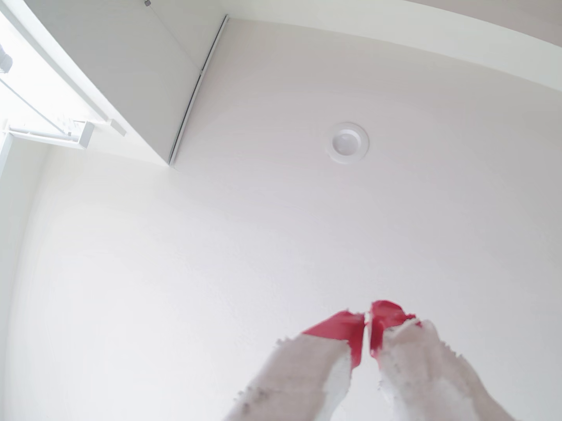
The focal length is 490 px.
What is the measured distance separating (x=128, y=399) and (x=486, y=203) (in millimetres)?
694

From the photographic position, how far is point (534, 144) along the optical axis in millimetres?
740

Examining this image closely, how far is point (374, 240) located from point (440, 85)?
30.3 centimetres

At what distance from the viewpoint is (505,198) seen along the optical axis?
2.380ft

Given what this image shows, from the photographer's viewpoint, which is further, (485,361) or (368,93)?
(368,93)

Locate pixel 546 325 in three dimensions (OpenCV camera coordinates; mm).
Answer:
(429, 190, 666)

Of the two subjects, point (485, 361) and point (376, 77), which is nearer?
point (485, 361)

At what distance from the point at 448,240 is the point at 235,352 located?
0.38m

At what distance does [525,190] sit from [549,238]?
0.310ft

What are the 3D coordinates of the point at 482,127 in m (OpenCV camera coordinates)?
(0.342, -0.146, 0.759)

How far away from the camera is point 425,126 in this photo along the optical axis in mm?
772

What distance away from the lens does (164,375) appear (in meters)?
0.74

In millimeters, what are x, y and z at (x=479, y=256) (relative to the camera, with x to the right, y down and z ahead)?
(312, 73, 710)

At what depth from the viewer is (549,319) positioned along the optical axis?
26.30 inches

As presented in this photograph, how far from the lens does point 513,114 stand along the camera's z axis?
75.8cm

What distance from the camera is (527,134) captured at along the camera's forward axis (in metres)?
0.75

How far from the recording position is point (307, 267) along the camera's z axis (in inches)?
29.33

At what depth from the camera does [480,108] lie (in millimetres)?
768

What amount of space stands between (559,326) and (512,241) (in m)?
0.17

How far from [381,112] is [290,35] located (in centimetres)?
23.2
